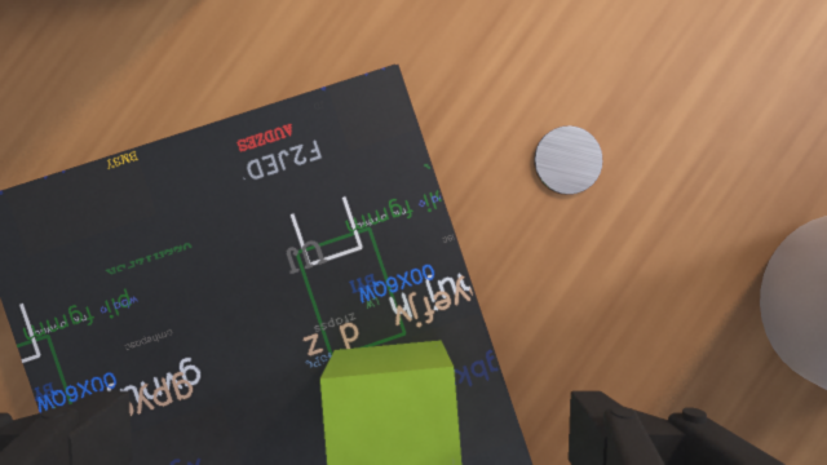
Q1. Relative to the TCP, is the book seen at <248, 278> off to the right?
A1. nope

Q2. if the hand moves 1 centimeter straight ahead, does it still fall short of the book seen at <248, 278>
A2. yep

Q3. Please report the distance between the fingertips and the cube seen at <390, 406>. Give it in centimetres.
A3. 1.3 centimeters

Q4. For alignment with the coin seen at <567, 160>, is a rightward move of the end effector required?
A4. yep

Q5. What planar nudge makes the fingers point straight at the spot at pixel <472, 216>? Give it in centimetres.
A5. right by 3.5 centimeters, up by 4.9 centimeters

Q6. Is the gripper's aim off the spot at pixel <567, 417> by no more than 3 centimeters?
A6. nope

